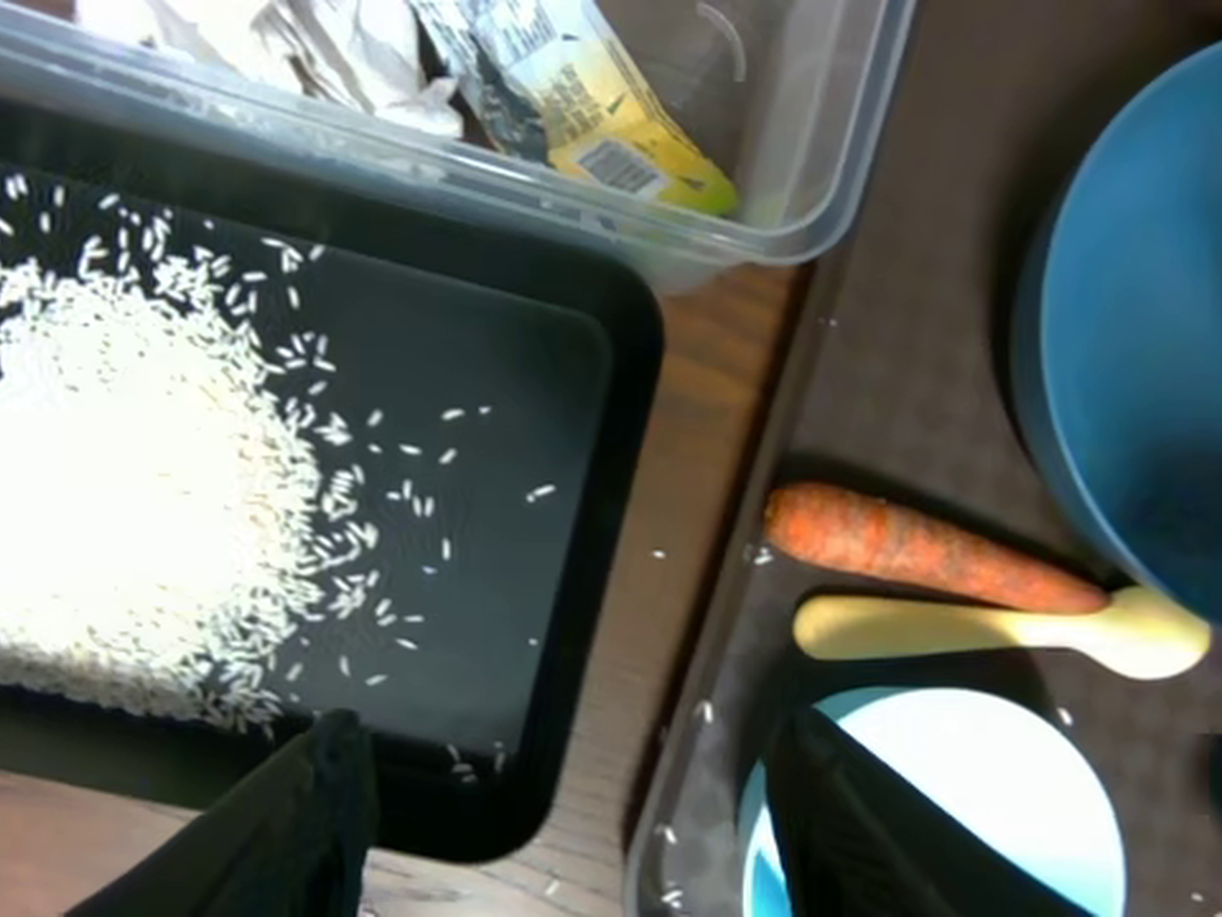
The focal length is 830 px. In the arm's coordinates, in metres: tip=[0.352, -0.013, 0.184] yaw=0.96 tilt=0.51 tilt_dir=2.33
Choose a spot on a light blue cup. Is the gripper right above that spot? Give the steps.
Light blue cup: at (996, 765)
Where the gripper would land: (500, 580)
Error right in the image ≈ 0.155 m
Error up in the image ≈ -0.055 m
Image right, in the arm's axes = (cos(yaw), sin(yaw)) = (cos(0.96), sin(0.96)) = (0.574, 0.819)
Image up, in the arm's axes = (-sin(yaw), cos(yaw)) = (-0.819, 0.574)
Move = error right × image right + error up × image up = 0.155 × (0.574, 0.819) + (-0.055) × (-0.819, 0.574) = (0.134, 0.095) m
Goal = tip + move = (0.352, -0.013) + (0.134, 0.095) = (0.486, 0.082) m
Distance to move = √(0.134² + 0.095²) = 0.164 m
Lined up (within 0.02 m)? 0.164 ≥ 0.02, so no
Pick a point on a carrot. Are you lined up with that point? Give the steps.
Carrot: at (838, 531)
Where the gripper would land: (500, 580)
Error right in the image ≈ 0.108 m
Error up in the image ≈ 0.018 m
Image right, in the arm's axes = (cos(yaw), sin(yaw)) = (cos(0.96), sin(0.96)) = (0.574, 0.819)
Image up, in the arm's axes = (-sin(yaw), cos(yaw)) = (-0.819, 0.574)
Move = error right × image right + error up × image up = 0.108 × (0.574, 0.819) + 0.018 × (-0.819, 0.574) = (0.047, 0.099) m
Goal = tip + move = (0.352, -0.013) + (0.047, 0.099) = (0.399, 0.086) m
Distance to move = √(0.047² + 0.099²) = 0.110 m
Lined up (within 0.02 m)? 0.110 ≥ 0.02, so no
